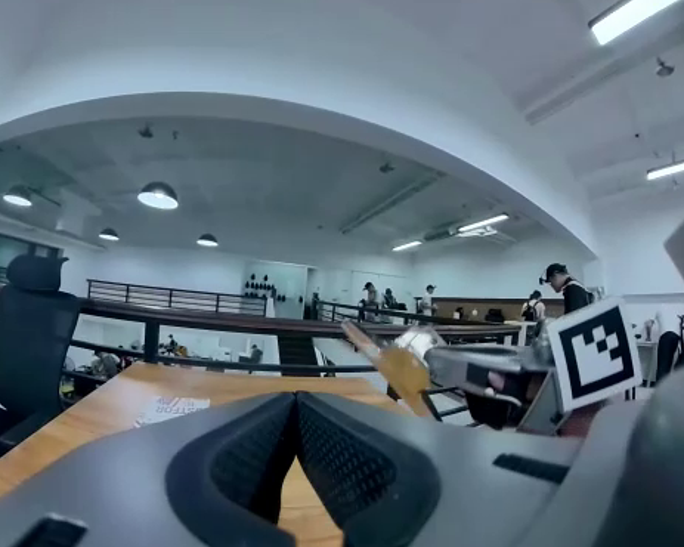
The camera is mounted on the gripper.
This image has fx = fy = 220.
Range to the point at (356, 98)? A rough figure will do. Spell it out. One hundred thirty-six centimetres
dist the point at (293, 105) to the point at (436, 164)? A rough figure will do. Spell it out. One hundred twenty-four centimetres
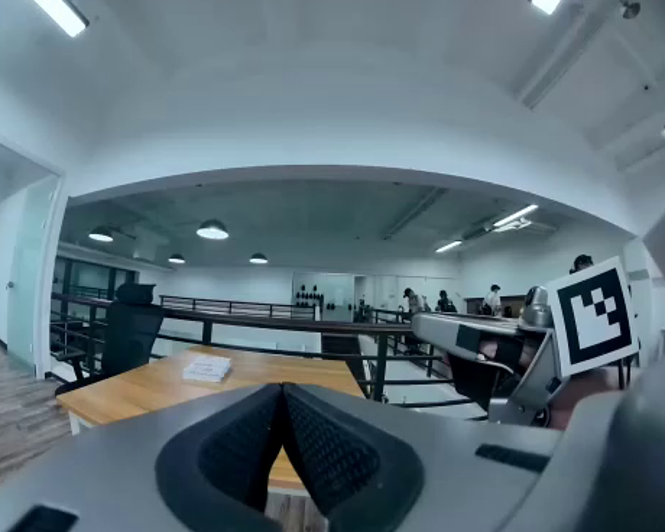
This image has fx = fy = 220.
Range to the point at (83, 339)? A rough figure will do. Spell it out. One hundred thirty-eight centimetres
dist the point at (307, 112) to the point at (445, 269)? A rough figure will do. Spell it out. Seven hundred thirty-four centimetres
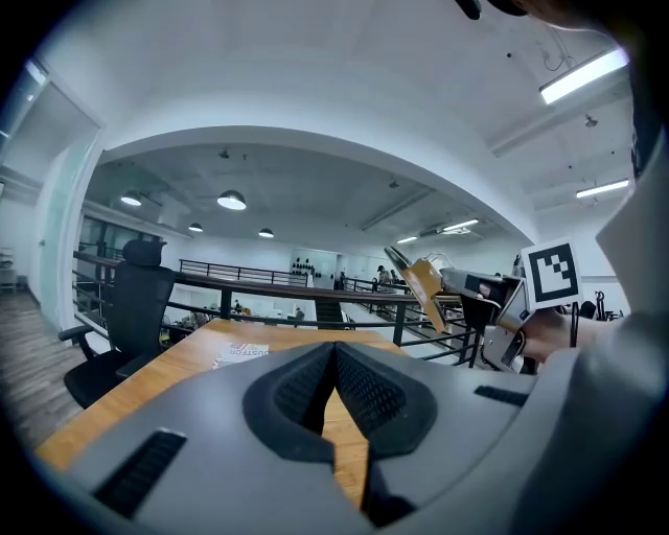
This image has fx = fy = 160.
Range to the point at (430, 169)? A rough figure will do. Spell it out. One hundred forty-one centimetres
dist the point at (390, 299) to the point at (207, 346)? A rough figure will do. Spell it out. One hundred twenty-two centimetres
